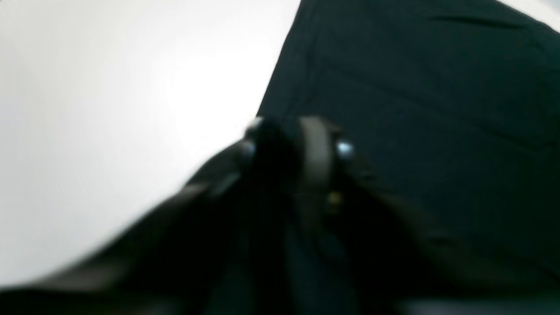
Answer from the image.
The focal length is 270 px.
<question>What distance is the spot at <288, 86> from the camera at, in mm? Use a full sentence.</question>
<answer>The estimated depth of the spot at <288, 86> from the camera is 214 mm.</answer>
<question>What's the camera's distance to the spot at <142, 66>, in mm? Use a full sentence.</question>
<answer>The spot at <142, 66> sits 211 mm from the camera.</answer>
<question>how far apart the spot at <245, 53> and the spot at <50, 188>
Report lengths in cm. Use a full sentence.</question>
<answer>distance from the spot at <245, 53> to the spot at <50, 188> is roughly 16.5 cm</answer>
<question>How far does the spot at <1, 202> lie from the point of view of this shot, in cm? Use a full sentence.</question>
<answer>The spot at <1, 202> is at a depth of 15.9 cm.</answer>
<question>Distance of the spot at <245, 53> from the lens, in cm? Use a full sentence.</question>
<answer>The spot at <245, 53> appears at a camera distance of 22.8 cm.</answer>
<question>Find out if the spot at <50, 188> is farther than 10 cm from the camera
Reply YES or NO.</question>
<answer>YES</answer>
